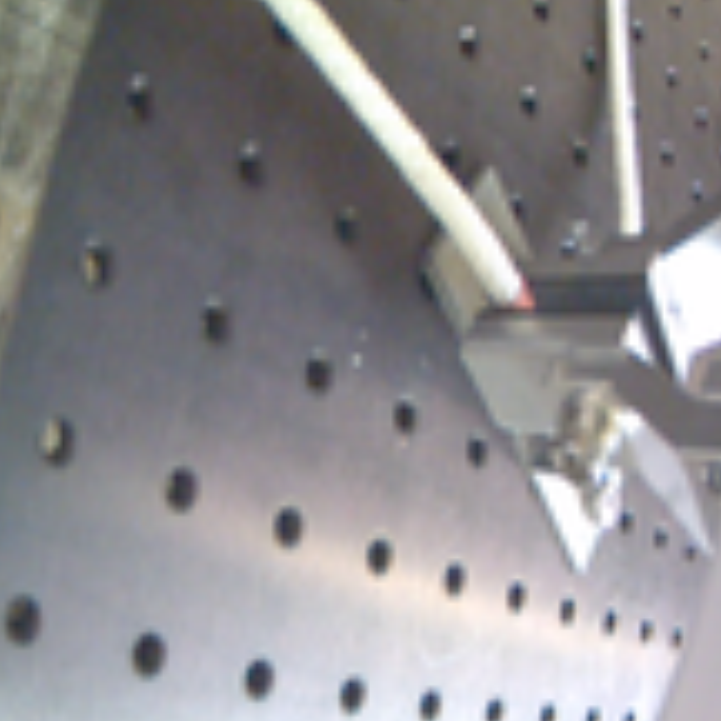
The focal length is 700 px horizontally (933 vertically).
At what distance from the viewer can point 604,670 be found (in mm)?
210

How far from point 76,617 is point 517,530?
0.378ft

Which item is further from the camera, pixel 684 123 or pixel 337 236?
pixel 684 123

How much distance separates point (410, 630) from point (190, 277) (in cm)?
8.1

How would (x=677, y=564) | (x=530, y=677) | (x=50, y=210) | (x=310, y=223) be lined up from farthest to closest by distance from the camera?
1. (x=677, y=564)
2. (x=530, y=677)
3. (x=310, y=223)
4. (x=50, y=210)

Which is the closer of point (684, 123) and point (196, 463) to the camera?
point (196, 463)

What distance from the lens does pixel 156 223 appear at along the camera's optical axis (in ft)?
0.42

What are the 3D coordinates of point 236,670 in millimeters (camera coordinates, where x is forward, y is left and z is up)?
(136, 25, -47)

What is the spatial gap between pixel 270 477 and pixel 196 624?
0.03m

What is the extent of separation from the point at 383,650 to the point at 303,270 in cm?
6.8

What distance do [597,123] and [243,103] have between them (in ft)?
0.41

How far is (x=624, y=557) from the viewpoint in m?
0.22

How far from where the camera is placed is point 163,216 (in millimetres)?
127

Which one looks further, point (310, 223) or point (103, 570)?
point (310, 223)

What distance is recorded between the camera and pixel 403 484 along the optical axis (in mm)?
161

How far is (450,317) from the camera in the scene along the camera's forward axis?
0.17 meters

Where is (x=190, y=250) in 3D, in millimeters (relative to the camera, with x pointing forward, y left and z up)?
(131, 33, 16)

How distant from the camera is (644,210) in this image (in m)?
0.22

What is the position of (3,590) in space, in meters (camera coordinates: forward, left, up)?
(0.109, 0.062, -0.030)

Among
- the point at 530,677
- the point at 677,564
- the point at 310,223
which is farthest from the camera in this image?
the point at 677,564

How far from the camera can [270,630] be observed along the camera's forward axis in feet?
0.46

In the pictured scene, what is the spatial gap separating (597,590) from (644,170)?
4.22 inches

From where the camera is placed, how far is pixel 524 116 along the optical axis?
18.8cm
